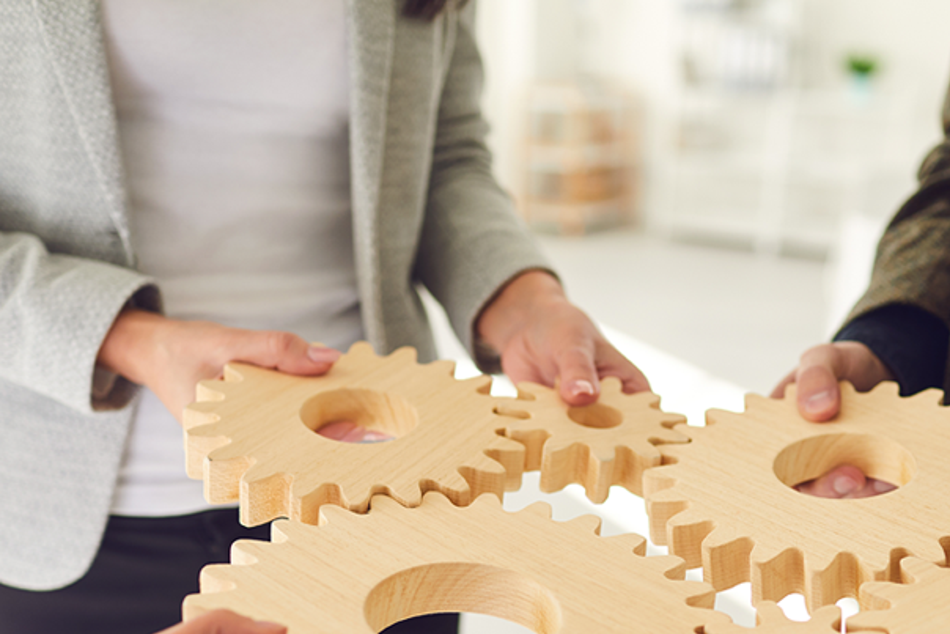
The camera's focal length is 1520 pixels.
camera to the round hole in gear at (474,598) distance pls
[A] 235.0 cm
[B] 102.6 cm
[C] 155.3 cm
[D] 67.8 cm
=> [D] 67.8 cm
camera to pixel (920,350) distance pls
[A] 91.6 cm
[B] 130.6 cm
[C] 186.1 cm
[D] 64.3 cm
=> [A] 91.6 cm
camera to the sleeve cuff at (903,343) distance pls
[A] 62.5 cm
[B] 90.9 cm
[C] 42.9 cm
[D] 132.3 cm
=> [B] 90.9 cm
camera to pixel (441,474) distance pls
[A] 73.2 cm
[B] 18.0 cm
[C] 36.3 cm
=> [A] 73.2 cm
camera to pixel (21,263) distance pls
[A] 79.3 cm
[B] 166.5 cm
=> [A] 79.3 cm
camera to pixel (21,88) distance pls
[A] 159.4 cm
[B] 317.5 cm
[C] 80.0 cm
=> [C] 80.0 cm
